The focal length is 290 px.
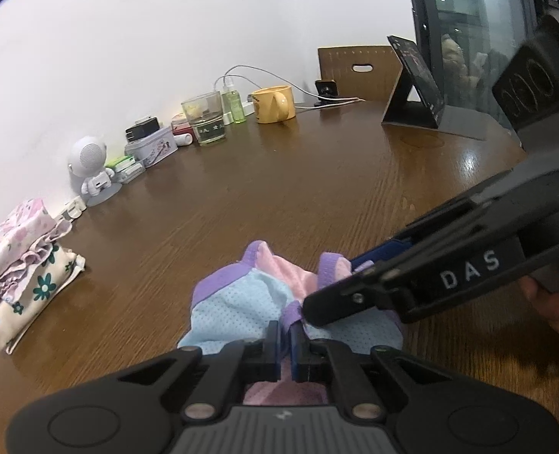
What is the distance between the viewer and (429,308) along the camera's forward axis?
0.085 meters

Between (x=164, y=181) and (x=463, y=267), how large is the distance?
47.3cm

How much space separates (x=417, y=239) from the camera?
163 millimetres

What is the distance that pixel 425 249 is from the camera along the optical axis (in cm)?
9.7

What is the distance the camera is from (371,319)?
14.6cm

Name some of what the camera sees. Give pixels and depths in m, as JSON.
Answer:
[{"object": "brown wooden bench", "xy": [323, 198], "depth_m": 0.306}]

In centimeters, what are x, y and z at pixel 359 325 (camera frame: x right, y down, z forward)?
(4.4, 5.3, 14.5)

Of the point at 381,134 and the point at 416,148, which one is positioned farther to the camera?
the point at 381,134

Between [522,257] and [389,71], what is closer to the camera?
[522,257]

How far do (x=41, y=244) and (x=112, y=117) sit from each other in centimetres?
41.7

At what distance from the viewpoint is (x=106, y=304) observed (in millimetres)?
230

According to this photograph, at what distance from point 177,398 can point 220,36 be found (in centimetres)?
98.9

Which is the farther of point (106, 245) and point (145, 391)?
point (106, 245)

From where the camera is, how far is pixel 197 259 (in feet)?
0.844

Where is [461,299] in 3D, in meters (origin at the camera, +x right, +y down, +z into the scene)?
(0.060, 0.022, 0.079)

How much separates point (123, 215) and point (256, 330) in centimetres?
33.2

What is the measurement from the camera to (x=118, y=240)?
0.329 metres

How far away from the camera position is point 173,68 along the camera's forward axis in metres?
0.651
